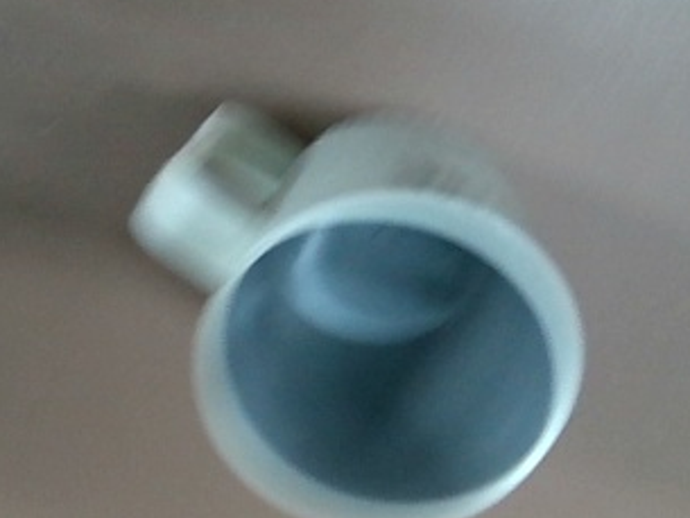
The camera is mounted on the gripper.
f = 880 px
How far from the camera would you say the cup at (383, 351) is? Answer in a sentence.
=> The depth of the cup at (383, 351) is 277 millimeters.
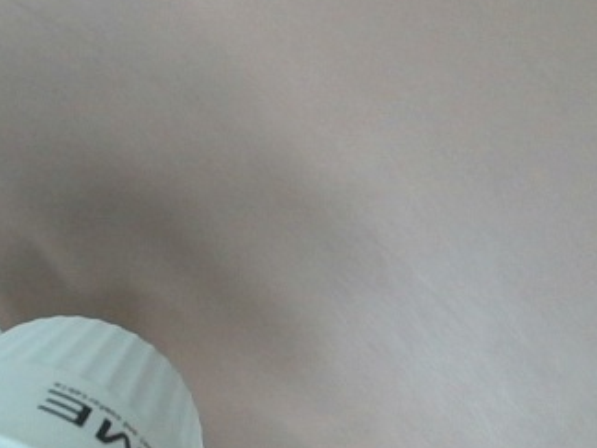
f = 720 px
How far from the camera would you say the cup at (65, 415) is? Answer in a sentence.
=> The depth of the cup at (65, 415) is 125 millimeters.
